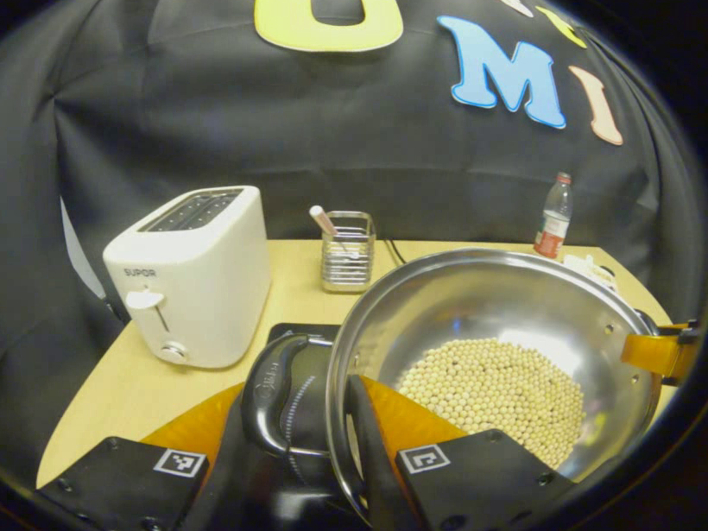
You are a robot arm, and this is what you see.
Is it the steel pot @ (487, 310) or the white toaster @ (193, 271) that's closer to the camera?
Of the steel pot @ (487, 310) and the white toaster @ (193, 271), the lower depth value goes to the white toaster.
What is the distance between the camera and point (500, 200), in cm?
Measured from the camera, point (500, 200) is 60.4 centimetres away.
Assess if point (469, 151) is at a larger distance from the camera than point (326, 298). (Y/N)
Y
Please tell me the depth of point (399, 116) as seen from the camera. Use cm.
The image puts point (399, 116) at a depth of 47.2 centimetres.
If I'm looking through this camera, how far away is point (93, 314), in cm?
Relative to the camera, point (93, 314) sits at a depth of 42.0 centimetres.
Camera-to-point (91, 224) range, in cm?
The distance between the lens and point (91, 224) is 43.3 centimetres.
